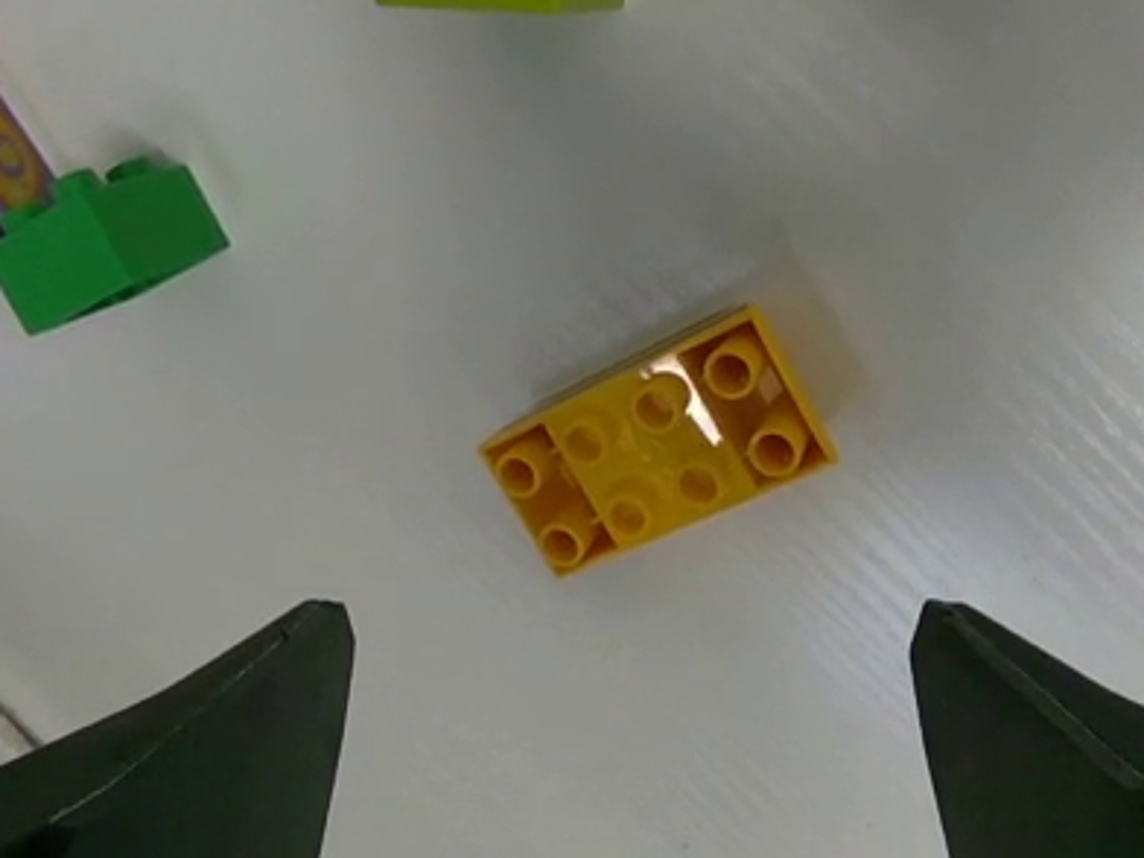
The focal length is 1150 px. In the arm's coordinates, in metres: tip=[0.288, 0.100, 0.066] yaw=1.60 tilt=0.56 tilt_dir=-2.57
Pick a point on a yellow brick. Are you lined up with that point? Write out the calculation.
Yellow brick: at (658, 442)
Going straight down, the gripper lands at: (742, 452)
Offset right in the picture ~ -0.016 m
Offset up in the picture ~ 0.000 m
Picture right, in the arm's axes = (cos(yaw), sin(yaw)) = (cos(1.60), sin(1.60)) = (-0.029, 1.000)
Picture up, in the arm's axes = (-sin(yaw), cos(yaw)) = (-1.000, -0.029)
Move = offset right * picture right + offset up * picture up = -0.016 * (-0.029, 1.000) + 0.000 * (-1.000, -0.029) = (0.000, -0.016) m
Target = tip + move = (0.288, 0.100) + (0.000, -0.016) = (0.288, 0.084) m
Distance to move = sqrt(0.000**2 + (-0.016)**2) = 0.016 m
Lined up (within 0.02 m)? 0.016 < 0.02, so yes
